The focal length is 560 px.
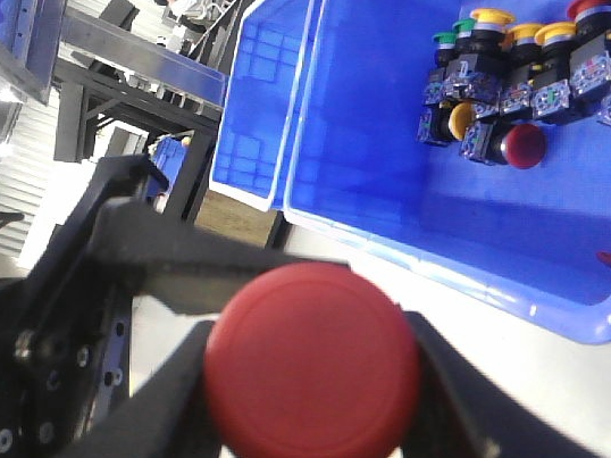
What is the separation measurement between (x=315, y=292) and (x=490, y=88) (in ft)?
1.47

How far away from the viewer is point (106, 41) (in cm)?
95.2

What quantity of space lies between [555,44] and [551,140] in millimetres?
77

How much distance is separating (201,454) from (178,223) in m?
0.09

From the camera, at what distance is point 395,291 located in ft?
2.17

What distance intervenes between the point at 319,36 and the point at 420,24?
119 mm

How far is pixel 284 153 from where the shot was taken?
2.078 feet

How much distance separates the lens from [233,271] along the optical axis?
15.1 centimetres

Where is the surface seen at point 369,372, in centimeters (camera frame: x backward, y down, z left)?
(-9.5, 2.4, -1.1)

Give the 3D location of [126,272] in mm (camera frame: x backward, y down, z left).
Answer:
(-166, 13, 53)

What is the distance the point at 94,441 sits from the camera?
0.07m

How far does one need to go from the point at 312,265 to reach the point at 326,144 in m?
0.49

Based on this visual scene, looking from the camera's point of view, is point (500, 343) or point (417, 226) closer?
point (500, 343)

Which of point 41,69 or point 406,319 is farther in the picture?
point 41,69

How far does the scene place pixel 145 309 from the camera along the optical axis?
16.0 cm

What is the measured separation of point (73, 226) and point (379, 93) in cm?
47.7

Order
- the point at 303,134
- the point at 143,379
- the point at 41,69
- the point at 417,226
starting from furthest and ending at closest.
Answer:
the point at 41,69
the point at 417,226
the point at 303,134
the point at 143,379

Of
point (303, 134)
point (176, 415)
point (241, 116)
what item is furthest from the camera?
point (241, 116)

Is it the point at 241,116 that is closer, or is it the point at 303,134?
the point at 303,134

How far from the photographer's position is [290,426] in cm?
9.2

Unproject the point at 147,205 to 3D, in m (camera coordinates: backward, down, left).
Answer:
(-0.185, -0.008, 0.052)

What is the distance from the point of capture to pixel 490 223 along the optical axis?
1.718ft

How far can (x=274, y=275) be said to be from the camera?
0.10m
